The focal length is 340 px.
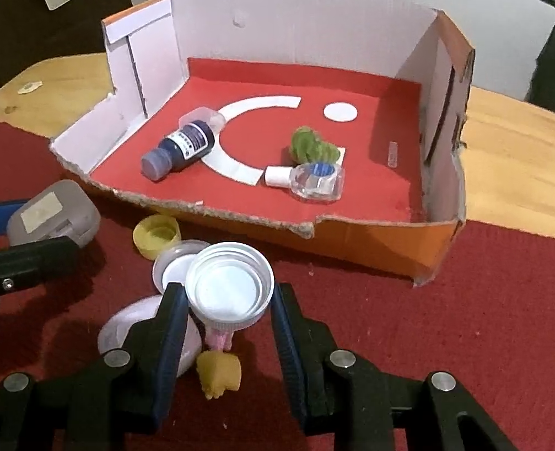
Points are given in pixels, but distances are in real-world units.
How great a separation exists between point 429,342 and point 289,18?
0.978ft

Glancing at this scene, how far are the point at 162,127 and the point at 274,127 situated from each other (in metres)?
0.106

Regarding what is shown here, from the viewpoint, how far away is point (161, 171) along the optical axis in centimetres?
23.0

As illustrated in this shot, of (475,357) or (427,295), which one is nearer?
(475,357)

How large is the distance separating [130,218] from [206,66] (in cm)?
21.1

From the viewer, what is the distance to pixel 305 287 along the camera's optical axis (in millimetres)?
193

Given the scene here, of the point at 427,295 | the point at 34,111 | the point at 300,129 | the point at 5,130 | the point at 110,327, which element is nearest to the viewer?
the point at 110,327

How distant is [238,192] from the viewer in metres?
0.238

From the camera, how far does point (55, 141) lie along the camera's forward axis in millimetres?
212

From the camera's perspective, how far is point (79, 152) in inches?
9.45

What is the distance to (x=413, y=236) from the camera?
155mm

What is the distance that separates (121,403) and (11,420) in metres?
0.027

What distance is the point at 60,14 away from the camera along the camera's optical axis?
0.952 m

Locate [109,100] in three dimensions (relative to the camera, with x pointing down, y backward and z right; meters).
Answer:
(-0.111, -0.261, -0.146)

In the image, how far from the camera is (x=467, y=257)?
0.203 metres

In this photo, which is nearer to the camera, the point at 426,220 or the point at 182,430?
the point at 182,430

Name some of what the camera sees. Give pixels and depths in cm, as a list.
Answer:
- white jar lid (230, 280): 12.1 cm
- cardboard box (395, 252): 16.8 cm

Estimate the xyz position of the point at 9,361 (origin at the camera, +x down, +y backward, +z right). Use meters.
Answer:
(0.089, -0.149, -0.161)
